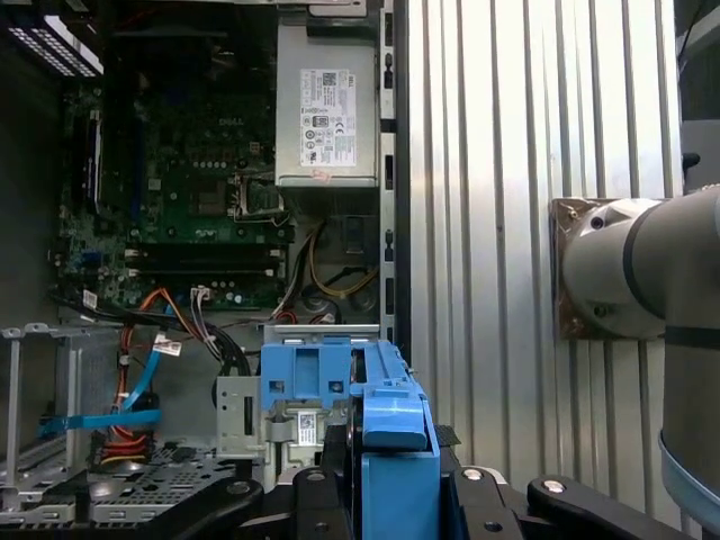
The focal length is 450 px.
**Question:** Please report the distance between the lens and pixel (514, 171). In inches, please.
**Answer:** About 20.1 inches

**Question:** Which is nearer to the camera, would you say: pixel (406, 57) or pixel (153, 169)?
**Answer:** Pixel (406, 57)

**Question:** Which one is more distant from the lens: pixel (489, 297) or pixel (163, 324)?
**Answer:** Pixel (489, 297)

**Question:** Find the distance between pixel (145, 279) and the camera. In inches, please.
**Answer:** About 18.2 inches

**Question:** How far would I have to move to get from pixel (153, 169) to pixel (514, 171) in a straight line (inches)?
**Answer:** About 15.8 inches

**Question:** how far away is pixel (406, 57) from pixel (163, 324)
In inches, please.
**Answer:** About 12.3 inches

